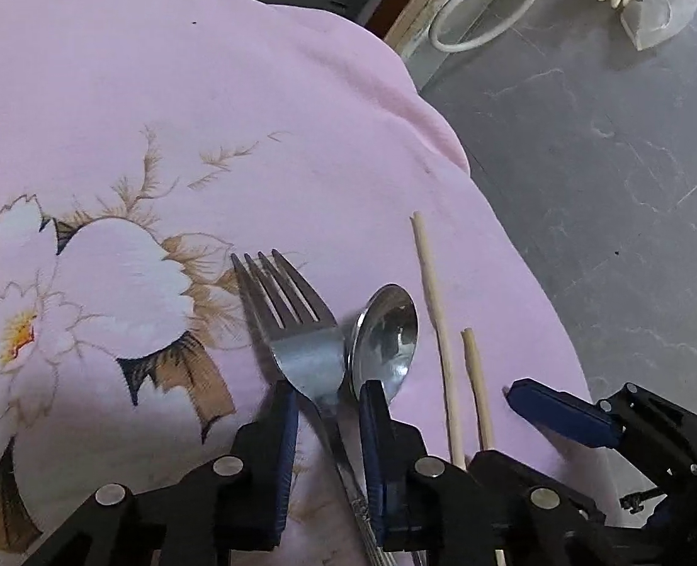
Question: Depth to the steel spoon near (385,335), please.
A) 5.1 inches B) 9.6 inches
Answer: A

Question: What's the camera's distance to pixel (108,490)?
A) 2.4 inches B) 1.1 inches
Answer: A

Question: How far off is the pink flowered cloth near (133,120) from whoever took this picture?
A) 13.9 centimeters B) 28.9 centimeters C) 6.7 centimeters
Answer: A

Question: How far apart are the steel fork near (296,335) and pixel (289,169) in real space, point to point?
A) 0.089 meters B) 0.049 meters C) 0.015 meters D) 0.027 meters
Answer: A

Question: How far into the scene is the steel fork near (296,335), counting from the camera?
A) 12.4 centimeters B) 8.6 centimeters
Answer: A

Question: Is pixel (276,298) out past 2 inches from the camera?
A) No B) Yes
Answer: B

